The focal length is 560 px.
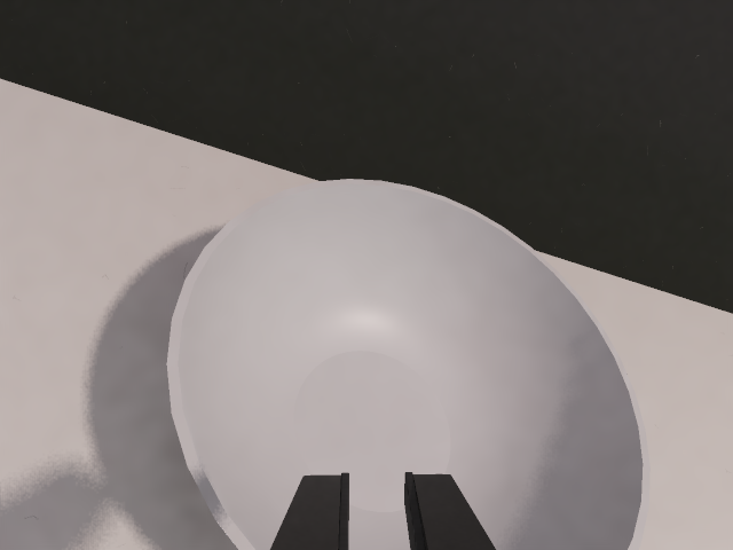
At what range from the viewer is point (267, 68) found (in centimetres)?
41.2

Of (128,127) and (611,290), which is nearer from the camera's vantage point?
(128,127)

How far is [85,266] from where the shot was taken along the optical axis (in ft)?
0.764

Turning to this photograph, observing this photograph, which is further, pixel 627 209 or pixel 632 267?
pixel 632 267

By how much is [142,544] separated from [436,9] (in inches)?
13.63

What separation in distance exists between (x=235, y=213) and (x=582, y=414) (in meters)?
0.183

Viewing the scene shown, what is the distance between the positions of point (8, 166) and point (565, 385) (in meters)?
0.261

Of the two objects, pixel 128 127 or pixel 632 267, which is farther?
pixel 632 267

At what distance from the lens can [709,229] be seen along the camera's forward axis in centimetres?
50.3

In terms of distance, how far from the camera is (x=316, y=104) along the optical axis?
0.433m

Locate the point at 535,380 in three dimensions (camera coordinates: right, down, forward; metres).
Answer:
(0.074, 0.046, 0.243)

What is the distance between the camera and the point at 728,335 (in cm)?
36.1

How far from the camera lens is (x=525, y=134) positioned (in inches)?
17.34

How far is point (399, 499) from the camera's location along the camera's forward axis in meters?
0.215

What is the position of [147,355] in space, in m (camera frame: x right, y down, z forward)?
(-0.086, 0.032, 0.219)

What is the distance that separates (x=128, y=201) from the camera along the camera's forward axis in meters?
0.260

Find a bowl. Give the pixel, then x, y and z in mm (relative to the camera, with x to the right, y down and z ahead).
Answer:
(401,374), at (16, 44, 250)

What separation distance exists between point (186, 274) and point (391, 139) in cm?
25.3
